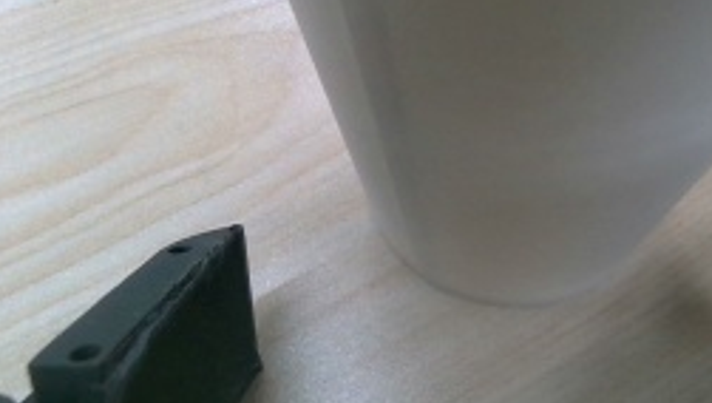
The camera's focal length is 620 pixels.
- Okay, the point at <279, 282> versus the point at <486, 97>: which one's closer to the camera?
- the point at <486, 97>
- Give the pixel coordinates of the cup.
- <548, 80>
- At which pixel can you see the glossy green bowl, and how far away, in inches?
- not in view
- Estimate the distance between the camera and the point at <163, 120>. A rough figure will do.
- 5 in
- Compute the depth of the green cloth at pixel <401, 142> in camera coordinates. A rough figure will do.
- no green cloth in view
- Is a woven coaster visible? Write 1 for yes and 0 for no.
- 0
